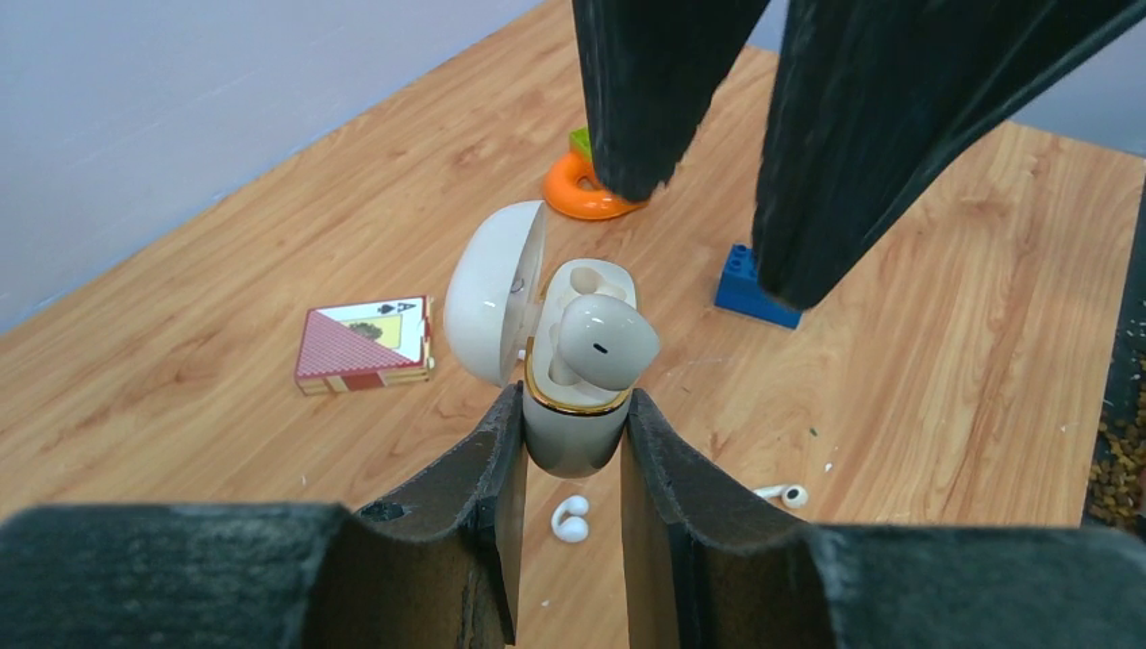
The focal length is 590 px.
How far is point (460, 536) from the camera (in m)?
0.06
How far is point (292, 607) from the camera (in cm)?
3.1
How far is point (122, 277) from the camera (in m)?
0.49
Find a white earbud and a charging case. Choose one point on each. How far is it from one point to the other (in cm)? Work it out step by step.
White earbud: pixel (570, 530), depth ≈ 34.1 cm
Charging case: pixel (503, 310), depth ≈ 10.3 cm
Gap across the image ≈ 12.1 cm
Depth gap = 34.1 - 10.3 = 23.8 cm
Distance = sqrt(gap across the image^2 + depth gap^2) = sqrt(12.1^2 + 23.8^2) = 26.7 cm
